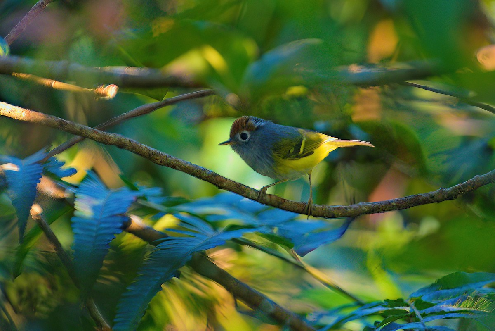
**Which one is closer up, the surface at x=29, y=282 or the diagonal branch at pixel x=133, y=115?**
the surface at x=29, y=282

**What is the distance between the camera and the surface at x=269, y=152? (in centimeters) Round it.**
approximately 40 cm

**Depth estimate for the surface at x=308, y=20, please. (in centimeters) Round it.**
approximately 20 cm

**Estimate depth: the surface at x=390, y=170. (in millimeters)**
approximately 403 mm

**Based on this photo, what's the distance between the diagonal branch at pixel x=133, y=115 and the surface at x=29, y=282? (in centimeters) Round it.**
approximately 10 cm

